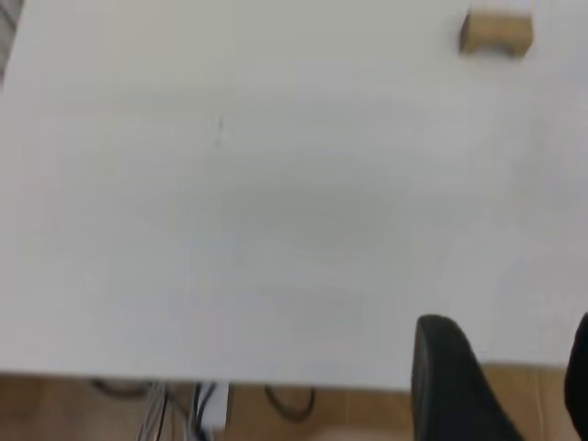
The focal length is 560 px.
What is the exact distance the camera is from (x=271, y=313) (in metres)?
0.469

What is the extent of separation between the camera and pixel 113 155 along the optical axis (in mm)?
521

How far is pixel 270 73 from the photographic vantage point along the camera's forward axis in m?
0.550

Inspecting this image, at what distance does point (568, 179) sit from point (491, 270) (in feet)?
0.376

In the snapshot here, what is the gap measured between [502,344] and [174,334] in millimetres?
267

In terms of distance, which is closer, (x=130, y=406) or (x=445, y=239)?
(x=445, y=239)

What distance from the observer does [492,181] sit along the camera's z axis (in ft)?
1.668

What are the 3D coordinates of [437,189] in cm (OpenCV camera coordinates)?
(12.3, -3.4, 50.6)

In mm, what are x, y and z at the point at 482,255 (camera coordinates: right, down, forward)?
(156, 25, 485)

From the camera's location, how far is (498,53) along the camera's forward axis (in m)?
0.553

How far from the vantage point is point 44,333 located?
1.524 feet

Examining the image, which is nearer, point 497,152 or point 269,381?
point 269,381

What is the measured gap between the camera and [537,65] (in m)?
0.549

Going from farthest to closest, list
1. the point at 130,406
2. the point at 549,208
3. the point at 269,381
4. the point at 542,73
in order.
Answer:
the point at 130,406 → the point at 542,73 → the point at 549,208 → the point at 269,381

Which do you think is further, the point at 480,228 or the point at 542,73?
the point at 542,73

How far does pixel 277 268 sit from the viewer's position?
0.482 metres

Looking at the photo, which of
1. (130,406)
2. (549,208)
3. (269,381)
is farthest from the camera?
(130,406)

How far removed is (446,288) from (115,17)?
41.7 centimetres

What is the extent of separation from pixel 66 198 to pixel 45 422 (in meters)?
1.026

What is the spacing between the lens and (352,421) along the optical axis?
4.183 ft

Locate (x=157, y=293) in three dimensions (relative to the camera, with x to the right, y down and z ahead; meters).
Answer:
(-0.120, 0.056, 0.476)

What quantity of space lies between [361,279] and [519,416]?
3.751 ft

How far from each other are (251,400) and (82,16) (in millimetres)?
956
